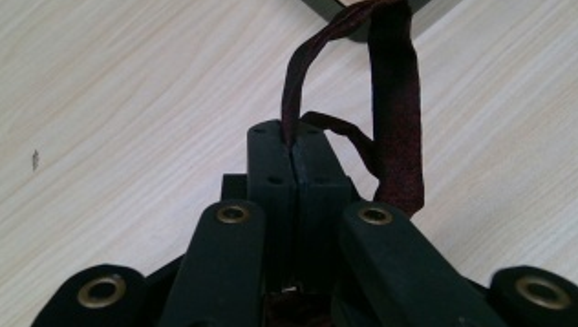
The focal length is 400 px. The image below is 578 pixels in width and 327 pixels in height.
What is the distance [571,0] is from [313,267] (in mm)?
244

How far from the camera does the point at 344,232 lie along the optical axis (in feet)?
0.255

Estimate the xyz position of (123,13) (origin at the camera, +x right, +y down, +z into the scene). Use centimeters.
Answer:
(-13.0, -11.8, 30.0)

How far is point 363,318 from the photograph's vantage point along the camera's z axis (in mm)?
76

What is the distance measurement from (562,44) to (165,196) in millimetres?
244

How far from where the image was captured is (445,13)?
0.249m

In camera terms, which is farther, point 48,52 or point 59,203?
point 48,52

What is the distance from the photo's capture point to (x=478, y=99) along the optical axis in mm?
228

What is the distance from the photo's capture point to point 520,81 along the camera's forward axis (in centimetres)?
22.7

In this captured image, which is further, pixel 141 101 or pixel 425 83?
pixel 141 101

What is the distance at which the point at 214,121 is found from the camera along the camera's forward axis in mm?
254

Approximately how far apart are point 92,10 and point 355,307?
326 mm

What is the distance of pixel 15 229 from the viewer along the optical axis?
0.835 feet

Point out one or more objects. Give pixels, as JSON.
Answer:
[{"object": "strap", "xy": [390, 92]}]

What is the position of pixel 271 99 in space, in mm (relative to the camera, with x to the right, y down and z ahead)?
(-12, -41, 252)

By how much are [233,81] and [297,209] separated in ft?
0.616

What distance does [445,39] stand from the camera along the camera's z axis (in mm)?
244
